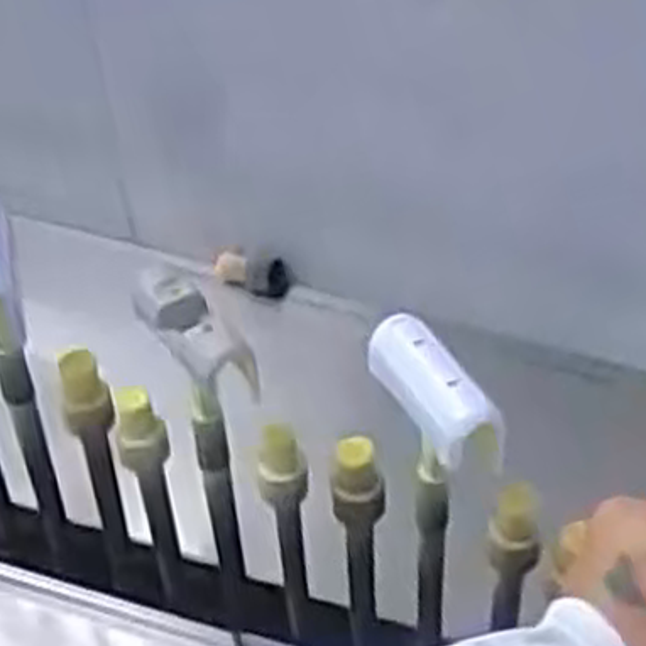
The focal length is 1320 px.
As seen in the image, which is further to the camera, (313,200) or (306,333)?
(306,333)

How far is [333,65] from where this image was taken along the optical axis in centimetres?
71.6

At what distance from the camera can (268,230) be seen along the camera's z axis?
0.930 meters

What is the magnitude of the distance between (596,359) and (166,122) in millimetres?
338

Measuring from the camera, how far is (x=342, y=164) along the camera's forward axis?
829mm

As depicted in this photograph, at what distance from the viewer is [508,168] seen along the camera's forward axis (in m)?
0.761

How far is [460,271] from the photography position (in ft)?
2.953

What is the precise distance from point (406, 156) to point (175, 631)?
309mm

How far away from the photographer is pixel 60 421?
0.697m

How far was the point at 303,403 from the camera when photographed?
1087mm

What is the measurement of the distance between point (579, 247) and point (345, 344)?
24.3cm

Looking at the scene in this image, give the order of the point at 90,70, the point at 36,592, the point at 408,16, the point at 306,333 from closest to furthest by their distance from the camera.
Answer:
1. the point at 408,16
2. the point at 36,592
3. the point at 90,70
4. the point at 306,333

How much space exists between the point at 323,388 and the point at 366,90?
0.380 metres

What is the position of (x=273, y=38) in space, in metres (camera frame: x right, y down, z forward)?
(-0.026, -0.152, 0.723)

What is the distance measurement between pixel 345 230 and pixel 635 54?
0.330 m

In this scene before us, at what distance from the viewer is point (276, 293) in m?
0.993

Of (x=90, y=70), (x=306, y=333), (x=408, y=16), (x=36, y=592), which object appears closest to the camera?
(x=408, y=16)

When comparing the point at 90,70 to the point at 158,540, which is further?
the point at 90,70

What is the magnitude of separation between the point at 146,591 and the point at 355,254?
0.279m

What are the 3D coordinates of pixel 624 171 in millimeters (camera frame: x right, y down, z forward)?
(167, -84, 726)

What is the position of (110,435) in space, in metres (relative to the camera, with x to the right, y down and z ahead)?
(-0.112, 0.060, 0.711)

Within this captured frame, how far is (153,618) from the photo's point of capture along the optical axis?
0.770 metres

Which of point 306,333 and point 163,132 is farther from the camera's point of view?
point 306,333
